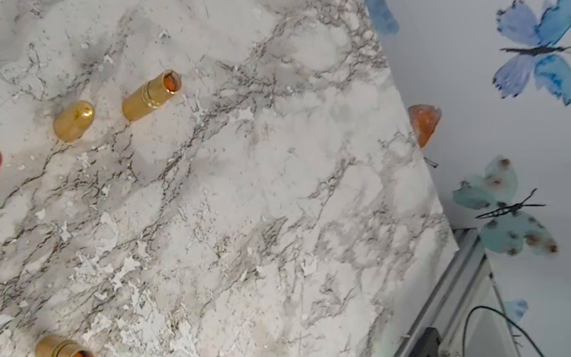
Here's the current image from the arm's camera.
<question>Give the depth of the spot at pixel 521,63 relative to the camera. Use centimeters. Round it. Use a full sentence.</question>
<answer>In camera coordinates, the spot at pixel 521,63 has a depth of 63 centimeters.</answer>
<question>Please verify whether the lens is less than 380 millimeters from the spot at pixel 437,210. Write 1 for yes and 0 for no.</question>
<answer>0</answer>
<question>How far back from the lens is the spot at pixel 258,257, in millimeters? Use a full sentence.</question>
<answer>Along the camera's viewing axis, the spot at pixel 258,257 is 393 millimeters out.</answer>
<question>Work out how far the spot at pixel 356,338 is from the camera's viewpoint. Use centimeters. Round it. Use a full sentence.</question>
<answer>Relative to the camera, the spot at pixel 356,338 sits at a depth of 48 centimeters.</answer>
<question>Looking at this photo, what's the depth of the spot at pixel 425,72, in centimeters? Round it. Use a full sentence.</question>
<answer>The spot at pixel 425,72 lies at roughly 69 centimeters from the camera.</answer>
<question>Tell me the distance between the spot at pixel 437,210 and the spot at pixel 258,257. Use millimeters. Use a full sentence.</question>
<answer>The distance of the spot at pixel 437,210 from the spot at pixel 258,257 is about 361 millimeters.</answer>
